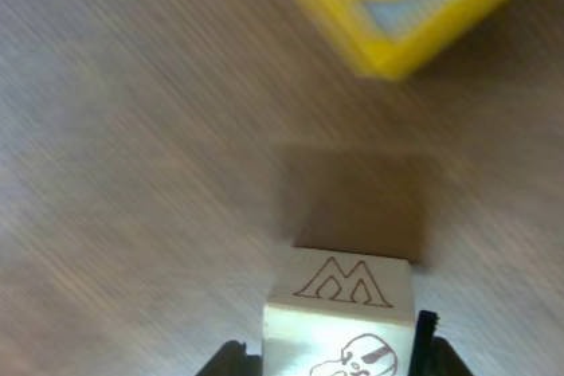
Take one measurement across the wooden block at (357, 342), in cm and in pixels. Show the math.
True size ≈ 3.0 cm
Edges: (263, 329), (410, 350)
Size in pixels = √((410 - 263)² + (350 - 329)²) = 148 px
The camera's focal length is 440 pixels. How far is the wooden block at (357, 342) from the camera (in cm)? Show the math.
Depth = focal length · true size / size in pixels = 440 · 3.0 / 148 = 8.9 cm
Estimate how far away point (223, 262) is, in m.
0.121
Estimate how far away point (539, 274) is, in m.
0.109
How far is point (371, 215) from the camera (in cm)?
11.0
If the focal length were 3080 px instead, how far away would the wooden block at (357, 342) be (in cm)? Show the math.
Depth = focal length · true size / size in pixels = 3080 · 3.0 / 148 = 62.4 cm
